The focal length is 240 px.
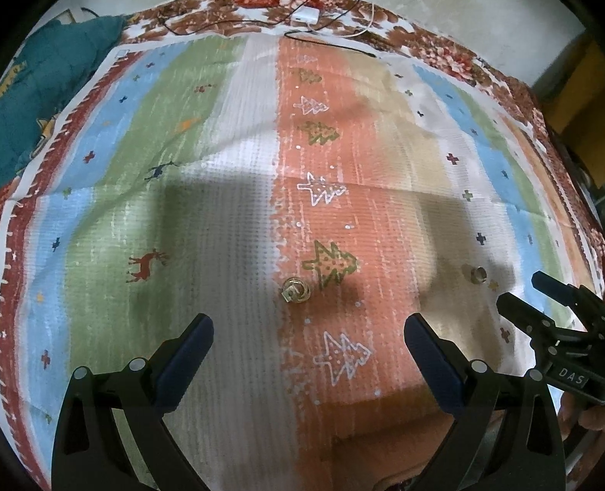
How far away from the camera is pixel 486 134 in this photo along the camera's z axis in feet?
1.13

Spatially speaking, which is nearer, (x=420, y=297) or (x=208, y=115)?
(x=420, y=297)

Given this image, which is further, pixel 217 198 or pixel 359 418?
pixel 217 198

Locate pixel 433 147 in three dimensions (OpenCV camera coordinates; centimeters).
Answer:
(17.4, -13.2, 26.2)

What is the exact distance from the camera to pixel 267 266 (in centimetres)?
16.8

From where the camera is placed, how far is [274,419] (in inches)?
4.84

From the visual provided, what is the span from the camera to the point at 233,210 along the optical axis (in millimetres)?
180

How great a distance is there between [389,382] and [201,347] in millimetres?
135

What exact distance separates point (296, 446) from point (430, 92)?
56.3 centimetres

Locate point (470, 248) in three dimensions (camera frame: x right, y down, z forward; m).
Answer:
(0.182, 0.002, 0.211)

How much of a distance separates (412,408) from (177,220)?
238mm

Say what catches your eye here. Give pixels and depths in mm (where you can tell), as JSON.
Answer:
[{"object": "silver ring", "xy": [478, 275]}, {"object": "striped cloth", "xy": [212, 213], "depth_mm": 175}, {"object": "small gold ring", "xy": [295, 292]}]

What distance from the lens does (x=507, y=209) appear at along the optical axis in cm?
24.8

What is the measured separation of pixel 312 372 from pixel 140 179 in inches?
8.37

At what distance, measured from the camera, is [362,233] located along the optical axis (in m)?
0.19

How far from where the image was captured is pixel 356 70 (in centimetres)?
31.7

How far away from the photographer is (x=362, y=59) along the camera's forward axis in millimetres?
345

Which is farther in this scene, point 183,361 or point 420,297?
point 420,297
